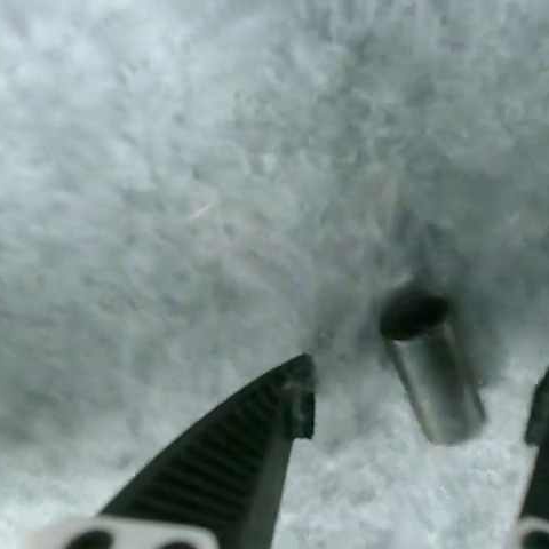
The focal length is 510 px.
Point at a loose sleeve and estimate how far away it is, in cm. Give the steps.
Pixel: (427, 367)
Edges: (399, 375), (467, 353)
Apparent size = sqrt((467 - 399)^2 + (375 - 353)^2) = 71 px
Actual size ≈ 2.0 cm
Distance = focal length * actual size / apparent size = 510 * 2.0 / 71 = 14.4 cm
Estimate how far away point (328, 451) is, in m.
0.149
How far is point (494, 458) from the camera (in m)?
0.159
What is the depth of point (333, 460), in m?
0.151
